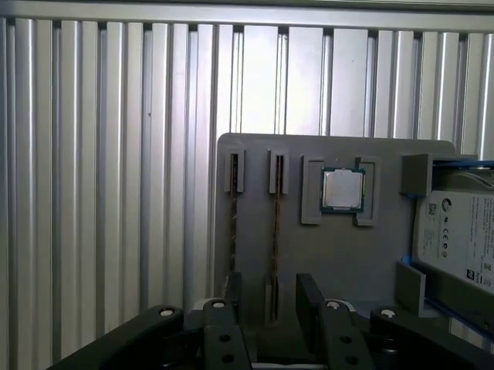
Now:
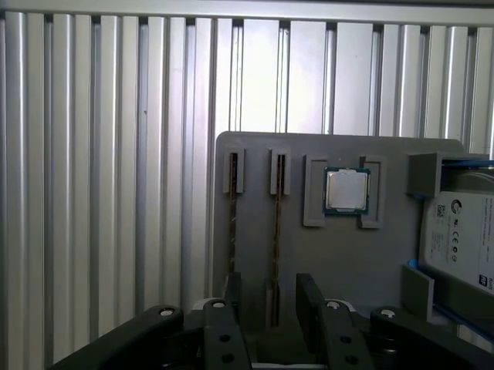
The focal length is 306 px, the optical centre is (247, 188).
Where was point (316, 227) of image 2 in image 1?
[314, 225]
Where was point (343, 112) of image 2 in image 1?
[340, 115]
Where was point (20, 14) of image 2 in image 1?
[29, 20]
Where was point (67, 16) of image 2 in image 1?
[75, 23]
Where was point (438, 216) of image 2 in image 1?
[429, 214]
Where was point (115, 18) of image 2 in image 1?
[120, 24]
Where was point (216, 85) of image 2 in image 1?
[217, 88]
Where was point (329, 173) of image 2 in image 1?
[326, 173]
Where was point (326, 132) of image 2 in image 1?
[323, 132]
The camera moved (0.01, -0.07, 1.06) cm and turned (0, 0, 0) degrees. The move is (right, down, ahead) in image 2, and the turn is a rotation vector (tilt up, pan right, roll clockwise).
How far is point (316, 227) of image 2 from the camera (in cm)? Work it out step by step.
In image 1: (314, 225)
Lens distortion: small
Without the rotation = (314, 225) rotated by (0, 0, 0) degrees = (314, 225)
Disparity in x = 314 - 316 = -2 px, too small to triangulate
Estimated depth: about 25.4 cm
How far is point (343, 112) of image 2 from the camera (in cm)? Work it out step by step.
In image 1: (340, 115)
Lens distortion: small
Without the rotation = (340, 115) rotated by (0, 0, 0) degrees = (340, 115)
Disparity in x = 340 - 343 = -3 px, too small to triangulate
Estimated depth: about 25.6 cm
